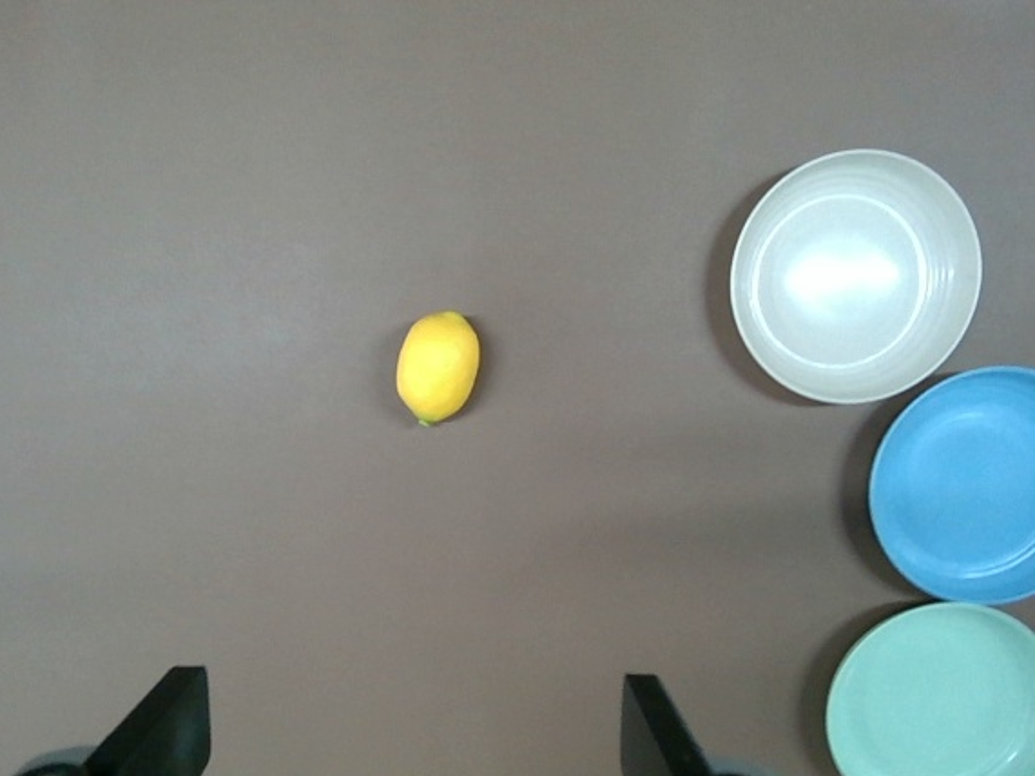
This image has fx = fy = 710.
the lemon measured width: 6.1 centimeters
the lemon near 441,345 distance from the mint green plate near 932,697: 52.5 centimeters
